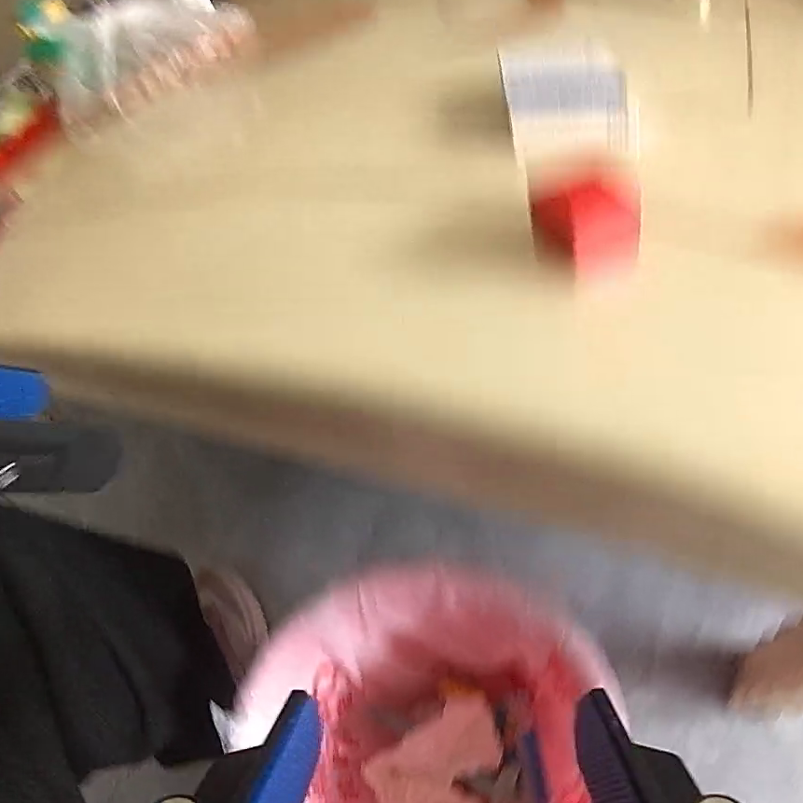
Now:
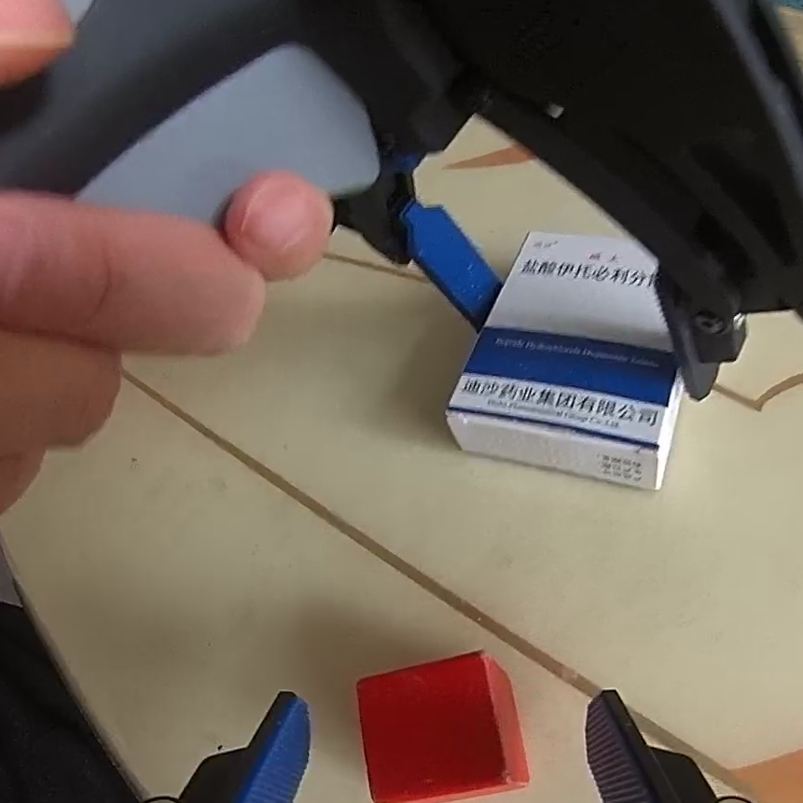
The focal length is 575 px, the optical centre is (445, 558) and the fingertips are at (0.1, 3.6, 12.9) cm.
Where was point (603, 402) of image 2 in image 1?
[594, 98]
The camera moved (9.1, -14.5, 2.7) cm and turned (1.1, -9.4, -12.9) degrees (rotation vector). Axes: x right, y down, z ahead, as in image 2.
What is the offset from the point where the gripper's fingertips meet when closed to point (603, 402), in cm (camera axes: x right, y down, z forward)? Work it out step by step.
Same point in image 1: (594, 98)
Lens distortion: too large to triangulate
Estimated depth ~ 14.3 cm
Right of the camera ~ 4.2 cm
Down from the camera ~ -4.1 cm
Offset = (right, down, depth) - fingertips = (4.2, -4.1, 14.3) - (0.1, 3.6, 12.9) = (4.1, -7.7, 1.4) cm
Between the fingers? no
